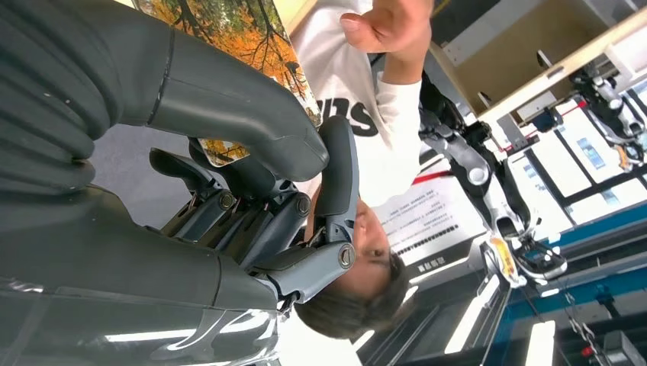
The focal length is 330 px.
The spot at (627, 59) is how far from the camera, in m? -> about 2.06 m
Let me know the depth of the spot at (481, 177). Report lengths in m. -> about 1.58 m
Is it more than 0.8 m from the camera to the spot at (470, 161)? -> yes
